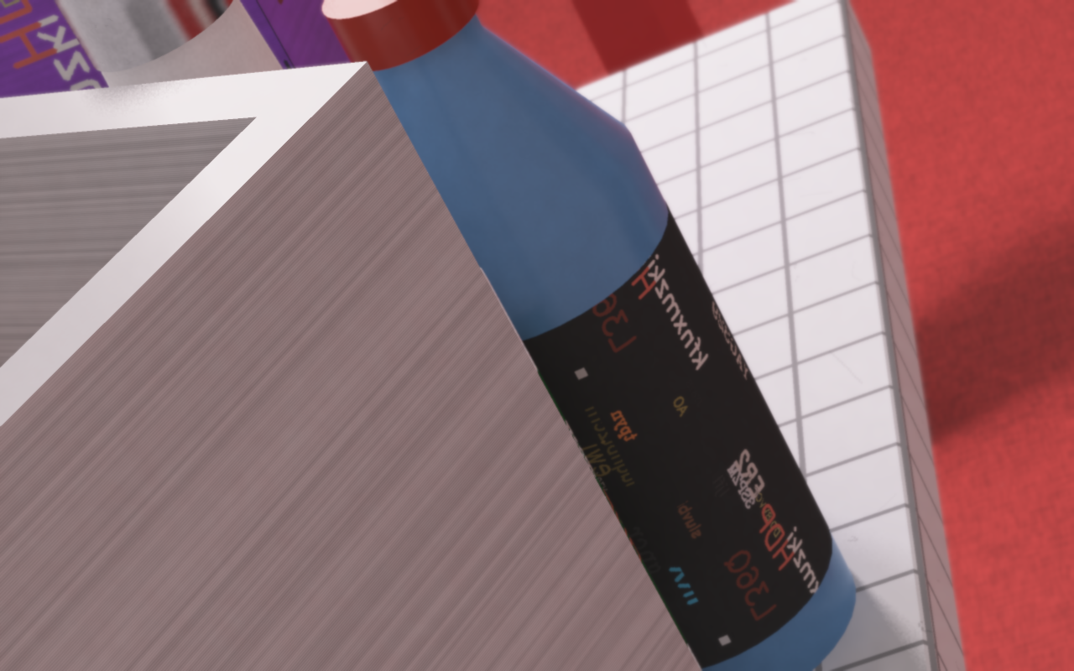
Of the surface at (709, 258) and the bottle seen at (617, 331), the one in front from the camera's view is the bottle seen at (617, 331).
The surface at (991, 605) sits 187.5 cm from the camera.
Between the surface at (692, 238) and the surface at (909, 255), the one closer to the camera is the surface at (692, 238).
The image puts the surface at (201, 83) at a depth of 43.8 cm.
Straight-line distance, the bottle seen at (617, 331) to the surface at (709, 258): 23.2 cm.
